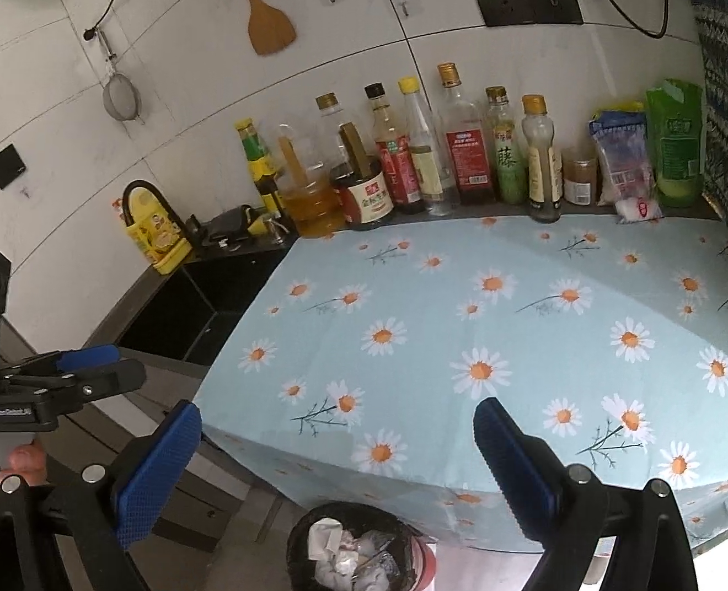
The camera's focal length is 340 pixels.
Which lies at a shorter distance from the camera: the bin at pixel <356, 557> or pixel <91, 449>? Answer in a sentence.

The bin at pixel <356, 557> is nearer.

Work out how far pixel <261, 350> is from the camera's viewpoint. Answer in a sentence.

Its depth is about 46.8 cm.

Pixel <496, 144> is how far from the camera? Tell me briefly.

Around 48.6 cm.

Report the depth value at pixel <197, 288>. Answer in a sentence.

I'd say 88.1 cm.

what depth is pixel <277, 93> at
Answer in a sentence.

I'd say 57.6 cm.

